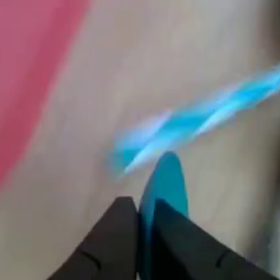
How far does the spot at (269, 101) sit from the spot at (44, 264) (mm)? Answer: Looks like 103 millimetres.
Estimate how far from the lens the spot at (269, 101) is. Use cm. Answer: Close to 16.5 centimetres.
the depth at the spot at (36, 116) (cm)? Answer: I'd say 13.4 centimetres.
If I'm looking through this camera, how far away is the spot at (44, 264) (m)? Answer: 0.130 metres or so.
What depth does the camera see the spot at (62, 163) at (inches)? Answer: Looks like 5.3 inches.
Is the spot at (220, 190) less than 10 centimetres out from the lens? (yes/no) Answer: no
